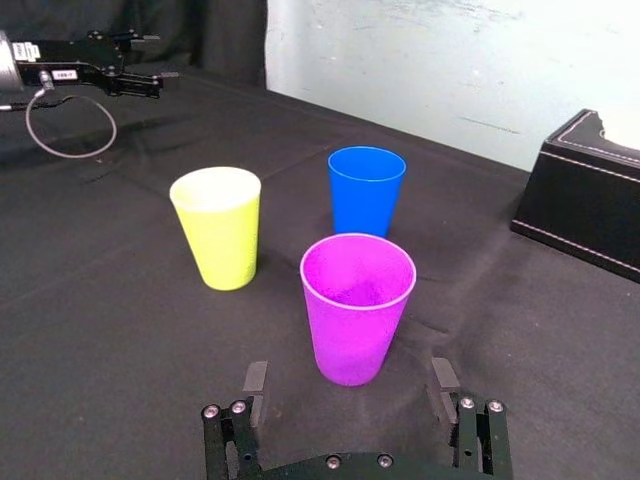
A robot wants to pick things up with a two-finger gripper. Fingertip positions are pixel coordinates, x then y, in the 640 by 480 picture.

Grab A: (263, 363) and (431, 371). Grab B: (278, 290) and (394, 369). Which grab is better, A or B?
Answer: B

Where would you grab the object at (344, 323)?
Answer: [[284, 295], [426, 313]]

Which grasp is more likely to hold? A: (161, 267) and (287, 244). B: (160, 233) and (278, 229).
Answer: B

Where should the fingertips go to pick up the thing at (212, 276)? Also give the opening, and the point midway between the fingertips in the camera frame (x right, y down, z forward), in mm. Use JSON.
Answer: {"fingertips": [[163, 229], [276, 214]], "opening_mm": 84, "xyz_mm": [-78, -19, 299]}

